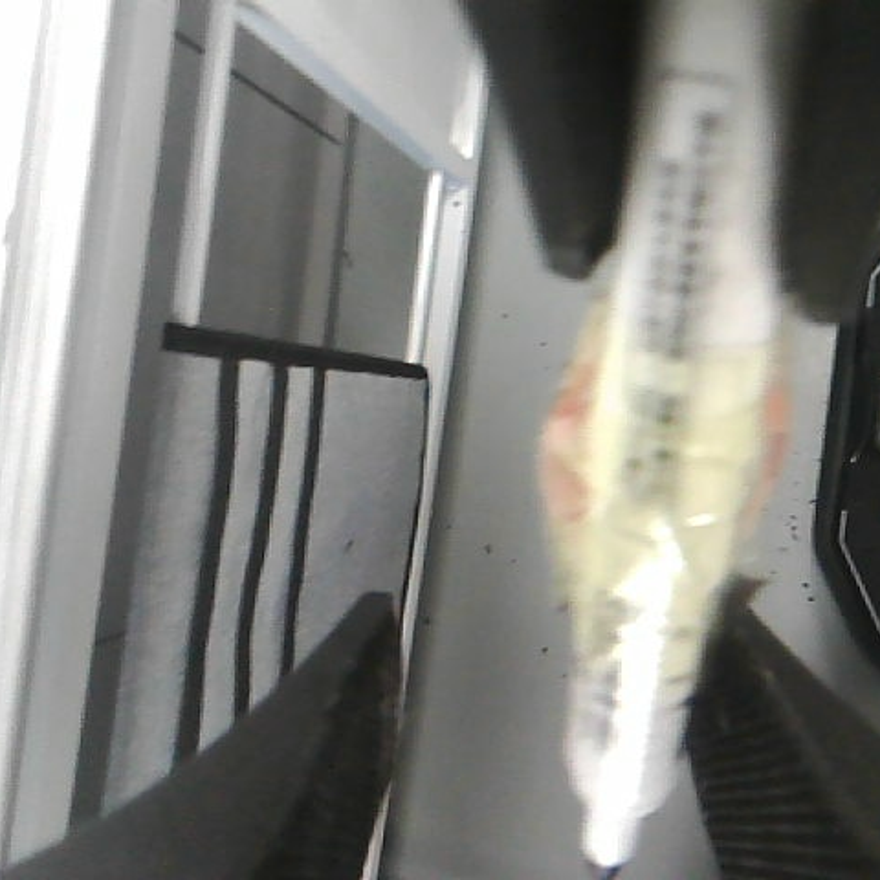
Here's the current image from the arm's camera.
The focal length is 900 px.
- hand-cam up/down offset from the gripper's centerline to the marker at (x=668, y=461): 1.5 inches up
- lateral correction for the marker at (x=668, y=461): right
